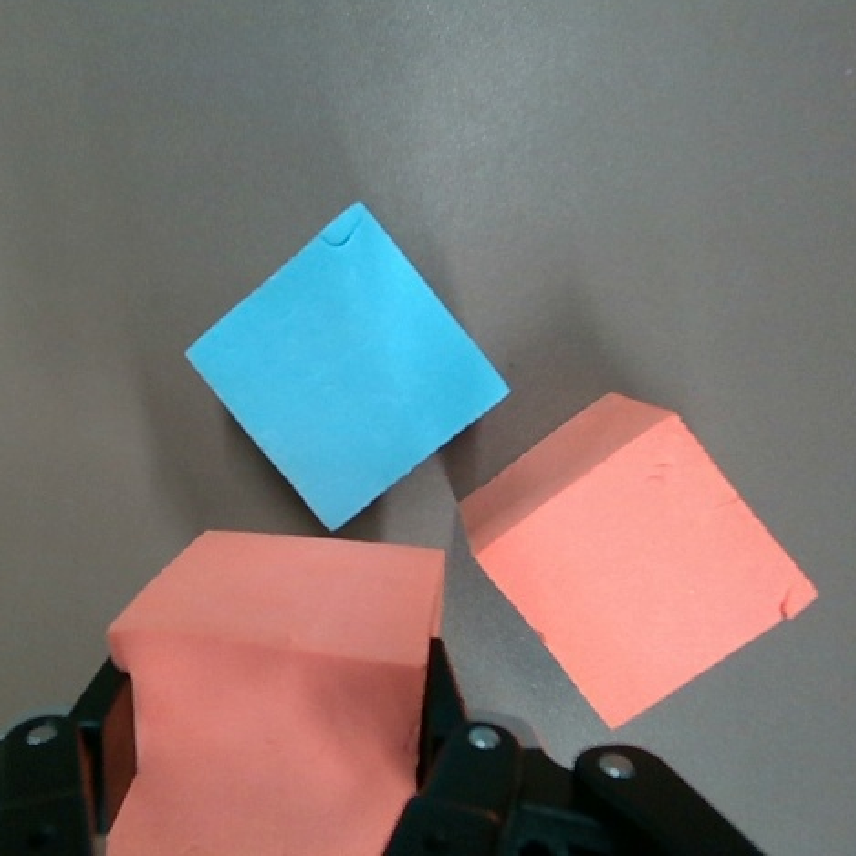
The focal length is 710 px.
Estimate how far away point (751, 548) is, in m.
0.17
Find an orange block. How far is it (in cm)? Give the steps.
Pixel: (615, 535)
Opposite edges: (537, 630), (726, 480)
Size in pixels = √((726 - 537)² + (630 - 480)²) = 241 px
Actual size ≈ 5.9 cm
Distance = focal length × actual size / size in pixels = 710 × 5.9 / 241 = 17.4 cm
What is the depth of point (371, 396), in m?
0.18
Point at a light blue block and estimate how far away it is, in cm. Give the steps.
Pixel: (344, 364)
Opposite edges: (272, 277), (419, 462)
Size in pixels = √((419 - 272)² + (462 - 277)²) = 236 px
Actual size ≈ 5.9 cm
Distance = focal length × actual size / size in pixels = 710 × 5.9 / 236 = 17.8 cm
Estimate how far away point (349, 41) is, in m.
0.23
